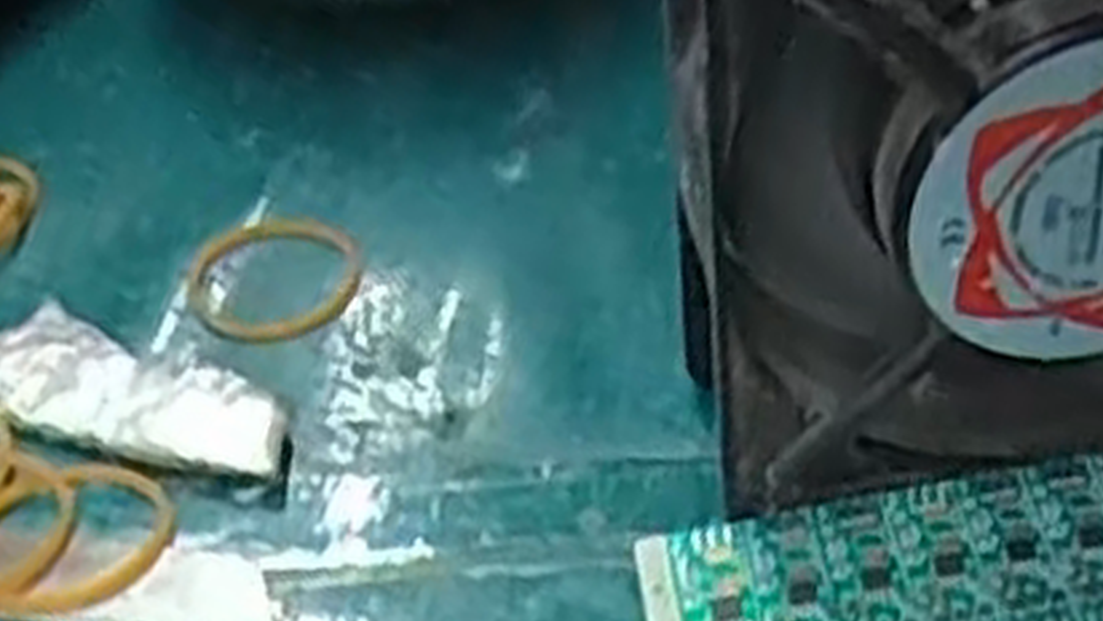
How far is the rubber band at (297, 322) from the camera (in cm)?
33.7
